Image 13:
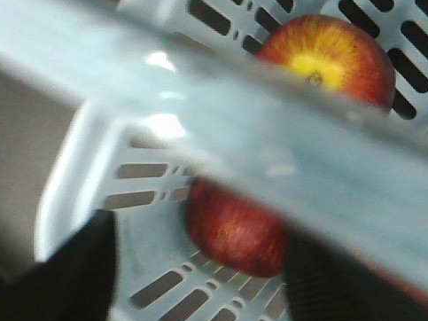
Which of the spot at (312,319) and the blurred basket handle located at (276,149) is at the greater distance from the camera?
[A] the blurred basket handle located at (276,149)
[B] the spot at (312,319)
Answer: B
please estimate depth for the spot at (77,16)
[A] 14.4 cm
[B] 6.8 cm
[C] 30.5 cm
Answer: B
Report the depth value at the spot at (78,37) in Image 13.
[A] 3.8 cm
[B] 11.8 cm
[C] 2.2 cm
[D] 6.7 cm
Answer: D
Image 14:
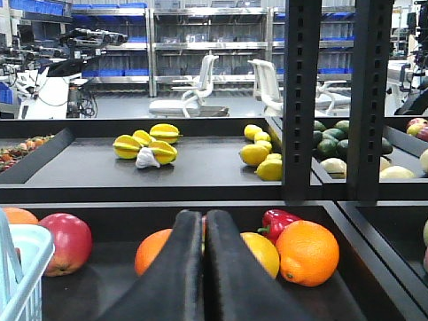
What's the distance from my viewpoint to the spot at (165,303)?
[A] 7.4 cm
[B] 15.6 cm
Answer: A
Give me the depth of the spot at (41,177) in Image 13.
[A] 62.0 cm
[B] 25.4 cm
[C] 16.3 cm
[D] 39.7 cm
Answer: D
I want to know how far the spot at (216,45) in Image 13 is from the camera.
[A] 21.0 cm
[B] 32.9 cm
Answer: A
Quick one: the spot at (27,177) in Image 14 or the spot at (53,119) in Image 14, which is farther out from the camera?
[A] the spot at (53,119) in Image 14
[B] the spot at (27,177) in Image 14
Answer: A
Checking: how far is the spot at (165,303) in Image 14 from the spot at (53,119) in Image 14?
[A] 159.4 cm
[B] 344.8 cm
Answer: A
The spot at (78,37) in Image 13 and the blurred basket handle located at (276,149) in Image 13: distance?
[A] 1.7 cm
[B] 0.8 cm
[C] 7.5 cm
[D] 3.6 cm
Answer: D
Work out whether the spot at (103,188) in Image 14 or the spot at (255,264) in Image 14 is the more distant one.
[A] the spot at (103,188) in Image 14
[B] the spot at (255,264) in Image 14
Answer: A
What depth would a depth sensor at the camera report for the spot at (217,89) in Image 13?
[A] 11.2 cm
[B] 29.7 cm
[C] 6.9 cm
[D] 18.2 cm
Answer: C
